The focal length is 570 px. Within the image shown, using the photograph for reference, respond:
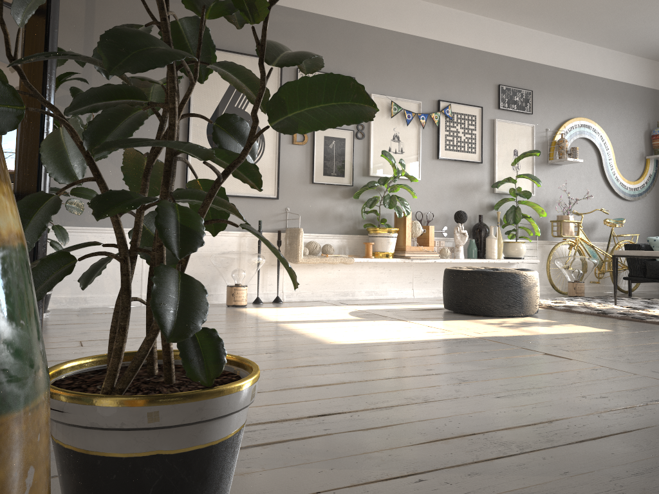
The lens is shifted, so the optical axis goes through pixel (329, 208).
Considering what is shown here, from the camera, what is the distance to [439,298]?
552 cm

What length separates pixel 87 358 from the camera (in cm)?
105

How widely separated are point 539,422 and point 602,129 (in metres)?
6.07

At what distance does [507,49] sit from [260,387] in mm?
5381

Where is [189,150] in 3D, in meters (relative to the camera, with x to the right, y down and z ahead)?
(-0.20, -0.08, 0.82)

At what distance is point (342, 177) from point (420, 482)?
4113mm

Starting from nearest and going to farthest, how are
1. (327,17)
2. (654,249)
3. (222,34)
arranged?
(222,34) → (327,17) → (654,249)

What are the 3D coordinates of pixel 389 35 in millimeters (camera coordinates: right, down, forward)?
(591, -1695, 5594)

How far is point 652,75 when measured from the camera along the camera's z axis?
7.44m

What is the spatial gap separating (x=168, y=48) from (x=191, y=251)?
300mm

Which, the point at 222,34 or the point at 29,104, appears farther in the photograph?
the point at 222,34

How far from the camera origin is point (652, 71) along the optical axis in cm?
744

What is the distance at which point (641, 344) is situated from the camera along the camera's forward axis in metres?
3.12

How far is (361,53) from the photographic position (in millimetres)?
5441

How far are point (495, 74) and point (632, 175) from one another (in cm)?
246

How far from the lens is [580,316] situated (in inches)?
171

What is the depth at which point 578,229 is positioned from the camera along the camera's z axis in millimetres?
6318

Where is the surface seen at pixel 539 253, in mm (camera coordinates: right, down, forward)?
(2353, 504, 6377)

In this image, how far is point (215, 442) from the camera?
0.87 m

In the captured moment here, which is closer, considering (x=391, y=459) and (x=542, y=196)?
(x=391, y=459)

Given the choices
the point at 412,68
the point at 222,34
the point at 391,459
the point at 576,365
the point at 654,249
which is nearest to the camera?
the point at 391,459

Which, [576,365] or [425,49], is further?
[425,49]

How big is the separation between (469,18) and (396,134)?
1635 millimetres
